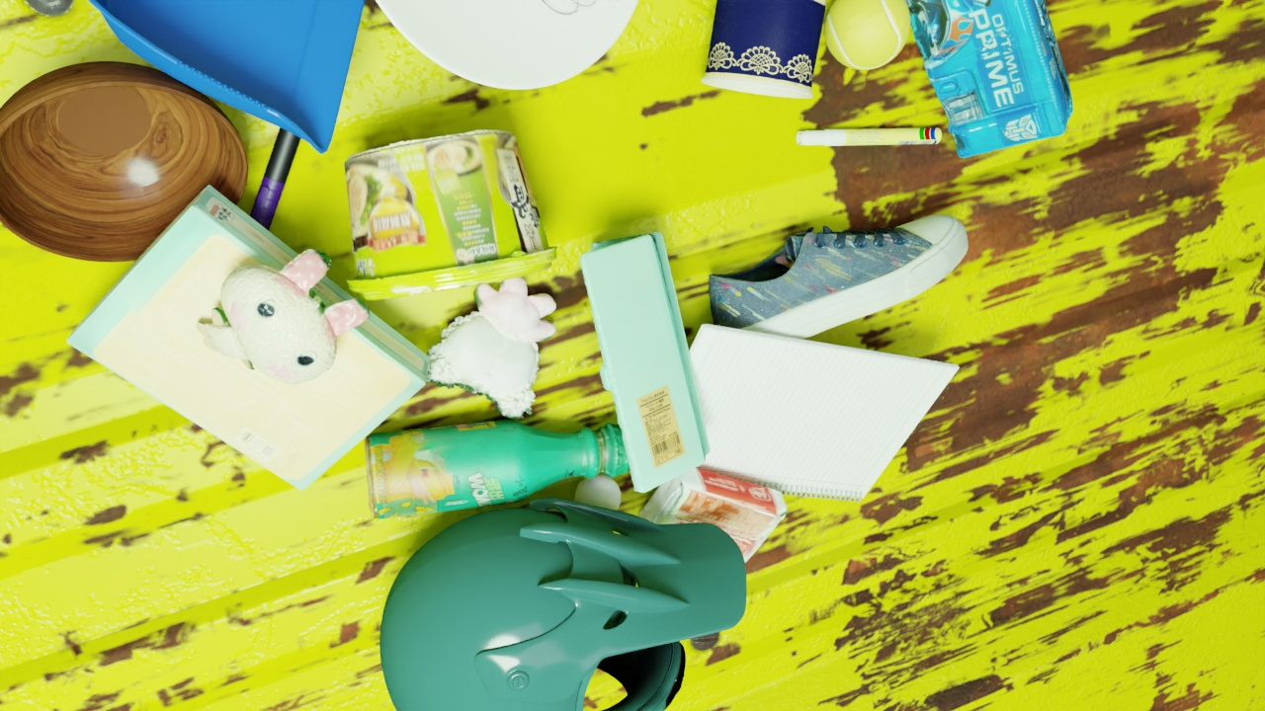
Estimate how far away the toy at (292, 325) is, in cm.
58.4
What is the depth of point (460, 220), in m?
0.579
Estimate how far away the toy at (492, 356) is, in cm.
71.7
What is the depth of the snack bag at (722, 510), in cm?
81.4
